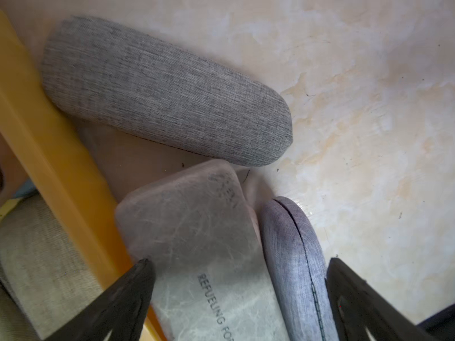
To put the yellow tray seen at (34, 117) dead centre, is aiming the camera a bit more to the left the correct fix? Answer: Yes
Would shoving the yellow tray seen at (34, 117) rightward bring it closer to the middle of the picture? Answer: Yes
